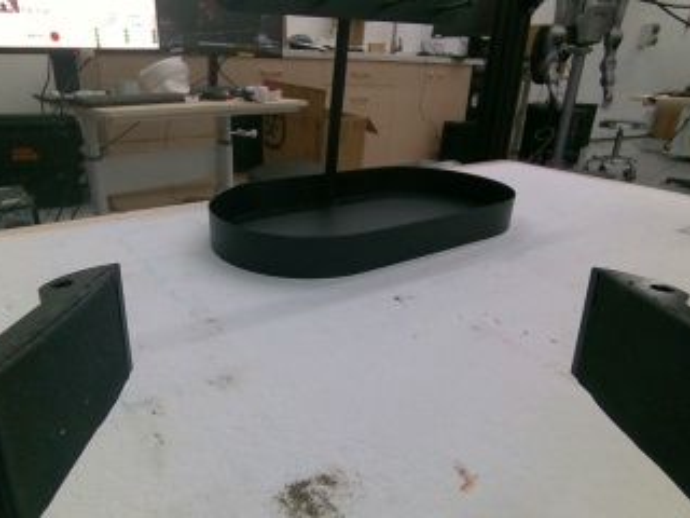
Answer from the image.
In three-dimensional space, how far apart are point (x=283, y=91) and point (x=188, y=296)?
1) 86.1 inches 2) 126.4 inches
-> 1
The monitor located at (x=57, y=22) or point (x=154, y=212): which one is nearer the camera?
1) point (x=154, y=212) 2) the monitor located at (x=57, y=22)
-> 1
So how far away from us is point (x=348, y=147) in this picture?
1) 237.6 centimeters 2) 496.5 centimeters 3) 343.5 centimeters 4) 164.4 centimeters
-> 1
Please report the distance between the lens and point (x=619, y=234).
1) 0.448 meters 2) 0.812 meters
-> 1
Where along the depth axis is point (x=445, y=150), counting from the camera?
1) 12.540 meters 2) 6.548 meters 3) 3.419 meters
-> 3
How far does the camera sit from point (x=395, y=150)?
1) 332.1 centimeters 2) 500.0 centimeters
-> 1
